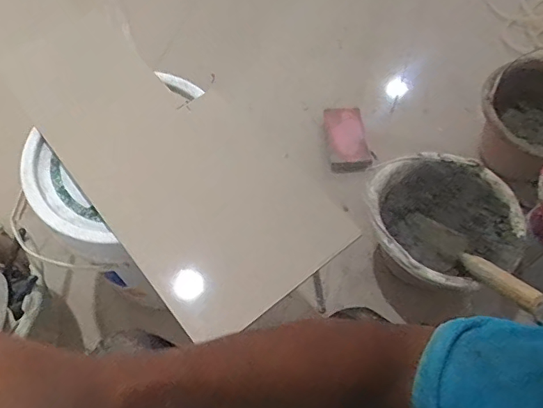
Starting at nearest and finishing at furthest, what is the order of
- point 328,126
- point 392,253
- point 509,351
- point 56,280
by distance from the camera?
point 509,351 → point 392,253 → point 56,280 → point 328,126

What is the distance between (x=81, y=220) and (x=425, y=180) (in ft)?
1.98

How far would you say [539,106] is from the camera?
3.701 ft

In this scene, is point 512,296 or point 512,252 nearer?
point 512,296

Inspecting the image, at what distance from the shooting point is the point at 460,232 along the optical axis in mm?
894

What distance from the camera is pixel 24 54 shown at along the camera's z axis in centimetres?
183.1

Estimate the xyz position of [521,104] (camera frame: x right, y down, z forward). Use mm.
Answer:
(549, -220, 1128)

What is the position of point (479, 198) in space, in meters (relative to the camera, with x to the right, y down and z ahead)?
(0.366, -0.010, 0.900)

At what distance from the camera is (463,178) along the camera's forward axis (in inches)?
35.85

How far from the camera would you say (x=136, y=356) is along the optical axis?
603 millimetres

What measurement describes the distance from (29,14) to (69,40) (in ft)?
0.62

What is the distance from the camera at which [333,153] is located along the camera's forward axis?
43.11 inches

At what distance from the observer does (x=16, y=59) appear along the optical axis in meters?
1.84

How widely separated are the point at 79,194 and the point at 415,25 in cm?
118.4

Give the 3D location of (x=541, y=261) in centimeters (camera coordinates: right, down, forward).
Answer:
(44.7, 9.4, 85.7)

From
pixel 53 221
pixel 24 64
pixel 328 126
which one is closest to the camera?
pixel 53 221

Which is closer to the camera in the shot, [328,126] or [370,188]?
[370,188]

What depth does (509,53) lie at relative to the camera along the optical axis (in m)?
1.33

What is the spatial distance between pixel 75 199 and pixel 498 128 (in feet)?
2.54

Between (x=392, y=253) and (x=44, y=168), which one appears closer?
(x=44, y=168)

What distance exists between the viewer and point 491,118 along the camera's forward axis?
95.8cm

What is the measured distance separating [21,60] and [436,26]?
1489 millimetres

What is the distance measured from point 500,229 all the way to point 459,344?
0.59 meters
